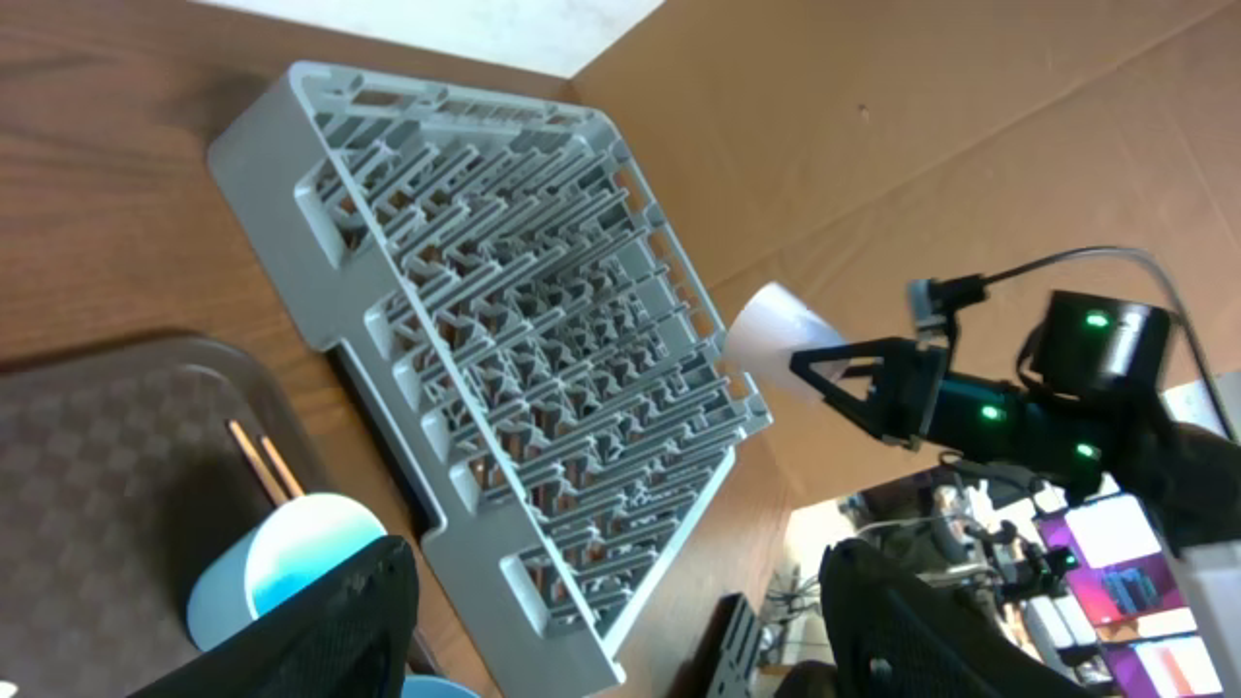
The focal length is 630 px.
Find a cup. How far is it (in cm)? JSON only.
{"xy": [320, 526], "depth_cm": 31.9}
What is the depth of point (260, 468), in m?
0.374
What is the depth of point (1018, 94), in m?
0.800
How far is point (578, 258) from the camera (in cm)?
72.5
